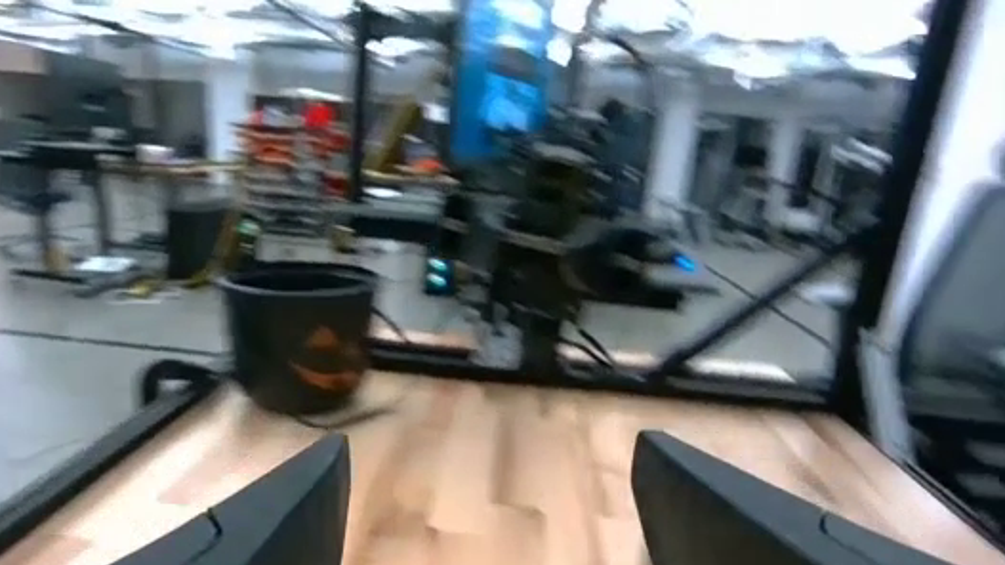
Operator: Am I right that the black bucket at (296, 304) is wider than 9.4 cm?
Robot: Yep.
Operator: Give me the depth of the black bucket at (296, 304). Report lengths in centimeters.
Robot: That's 58 cm.
